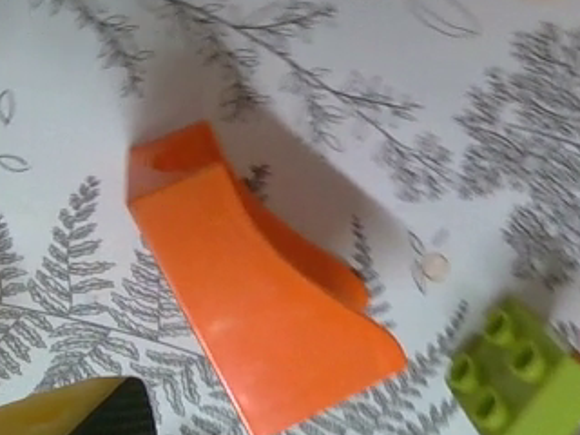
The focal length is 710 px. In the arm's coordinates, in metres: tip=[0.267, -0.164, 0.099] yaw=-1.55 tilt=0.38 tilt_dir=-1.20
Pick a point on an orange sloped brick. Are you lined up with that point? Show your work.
Orange sloped brick: at (263, 303)
Going straight down, the gripper lands at: (280, 205)
Gap right in the picture ≈ -0.008 m
Gap up in the picture ≈ -0.012 m
Picture right, in the arm's axes = (cos(yaw), sin(yaw)) = (cos(-1.55), sin(-1.55)) = (0.021, -1.000)
Picture up, in the arm's axes = (-sin(yaw), cos(yaw)) = (1.000, 0.021)
Move = gap right × picture right + gap up × picture up = -0.008 × (0.021, -1.000) + (-0.012) × (1.000, 0.021) = (-0.012, 0.008) m
Goal = tip + move = (0.267, -0.164) + (-0.012, 0.008) = (0.255, -0.156) m
Length of the move = √((-0.012)² + 0.008²) = 0.014 m
Lined up (within 0.02 m)? 0.014 < 0.02, so yes
